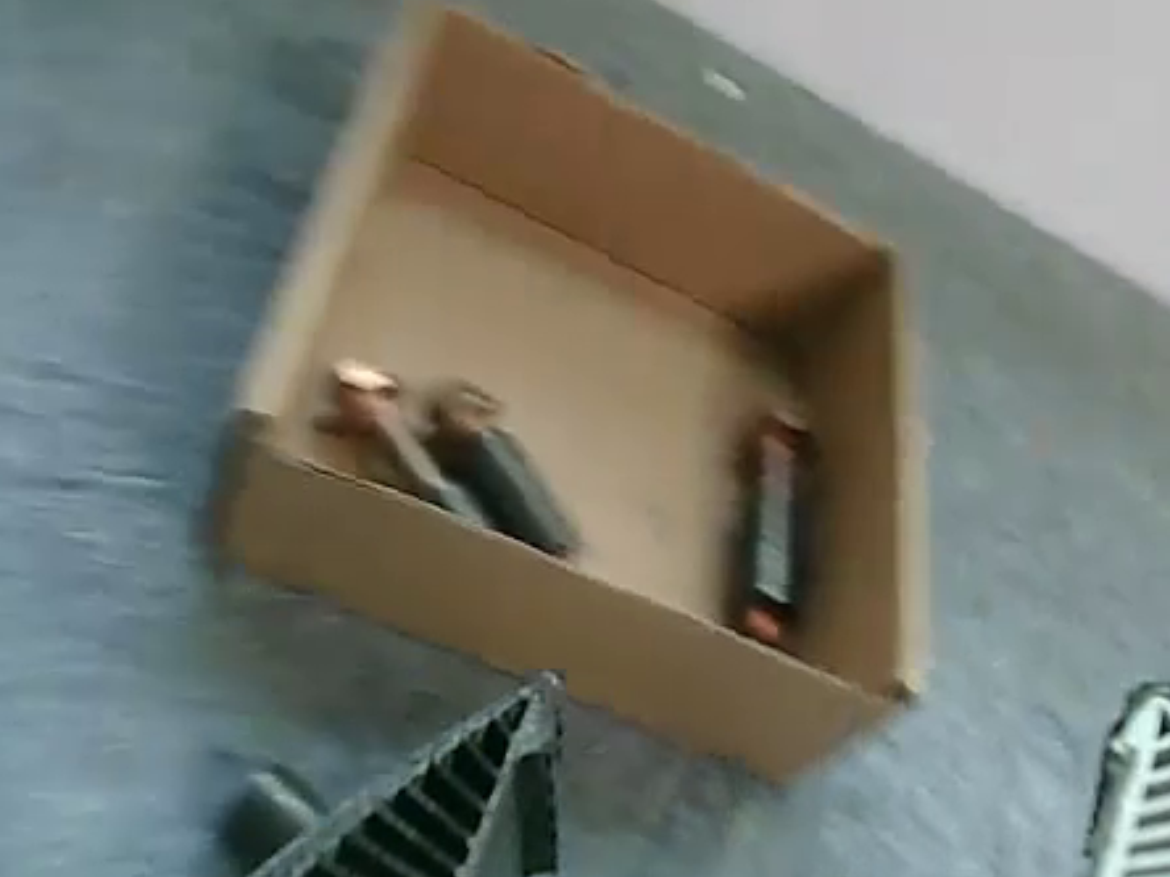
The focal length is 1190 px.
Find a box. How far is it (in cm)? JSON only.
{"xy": [517, 238], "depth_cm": 34.3}
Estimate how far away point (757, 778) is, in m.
0.29
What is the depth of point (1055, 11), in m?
0.44
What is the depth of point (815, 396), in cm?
35.7
